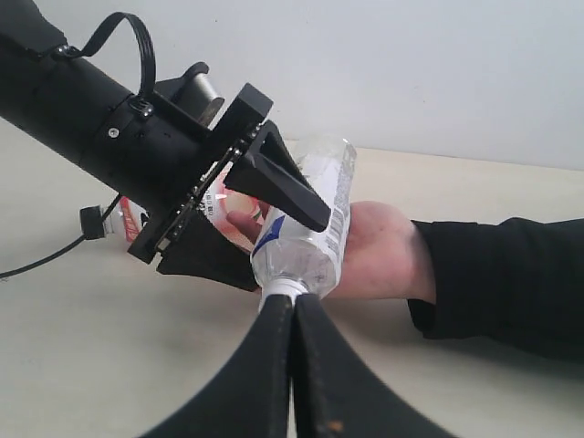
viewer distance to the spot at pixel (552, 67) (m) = 0.589
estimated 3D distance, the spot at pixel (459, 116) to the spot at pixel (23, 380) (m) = 0.593
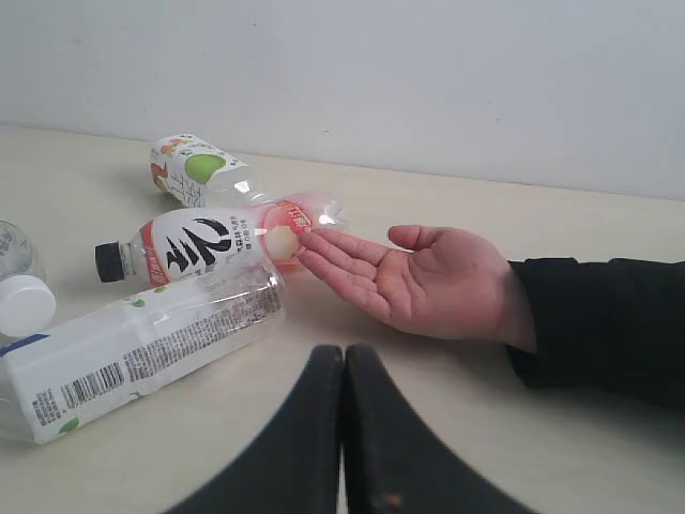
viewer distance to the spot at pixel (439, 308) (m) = 0.339
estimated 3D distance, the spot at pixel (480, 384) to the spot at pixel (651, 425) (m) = 0.112
